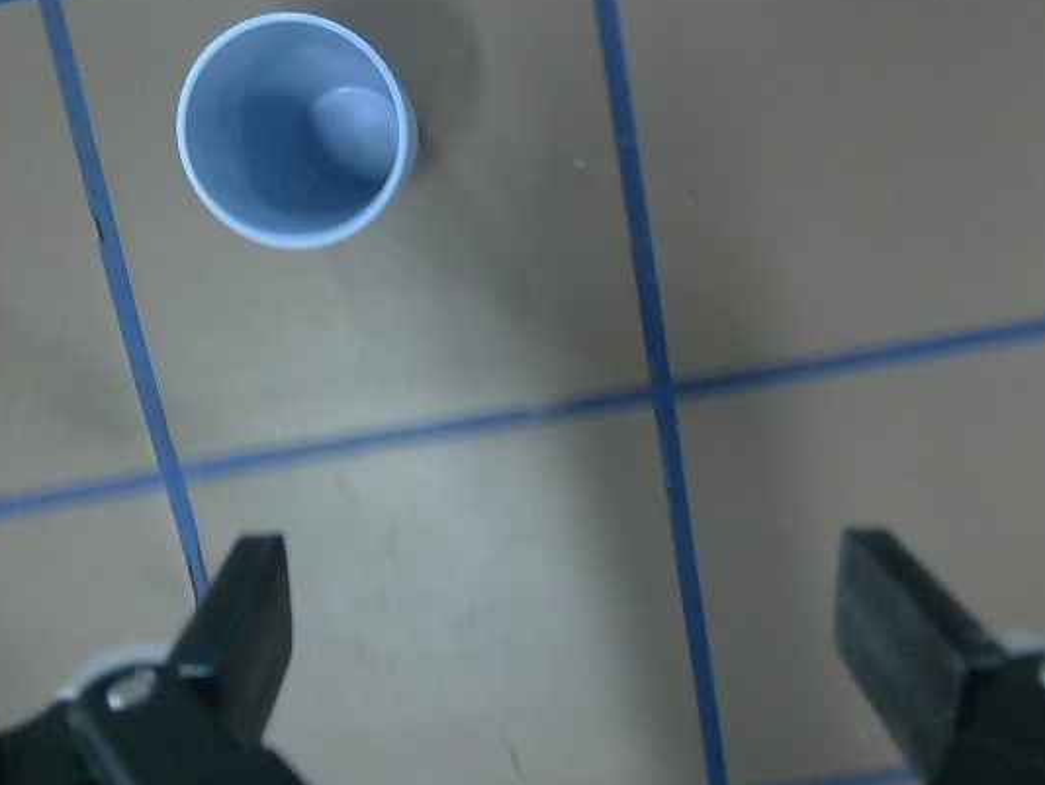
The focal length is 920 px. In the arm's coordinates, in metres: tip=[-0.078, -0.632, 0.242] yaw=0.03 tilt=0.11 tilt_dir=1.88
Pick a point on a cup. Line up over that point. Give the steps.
Cup: at (294, 120)
Where the gripper would land: (552, 356)
Gap right in the picture ≈ -0.110 m
Gap up in the picture ≈ 0.105 m
Picture right, in the arm's axes = (cos(yaw), sin(yaw)) = (cos(0.03), sin(0.03)) = (1.000, 0.030)
Picture up, in the arm's axes = (-sin(yaw), cos(yaw)) = (-0.030, 1.000)
Move = gap right × picture right + gap up × picture up = -0.110 × (1.000, 0.030) + 0.105 × (-0.030, 1.000) = (-0.113, 0.102) m
New position = tip + move = (-0.078, -0.632) + (-0.113, 0.102) = (-0.191, -0.530) m
Distance to move = √((-0.113)² + 0.102²) = 0.152 m
Lined up before the move (within 0.02 m)? 0.152 ≥ 0.02, so no
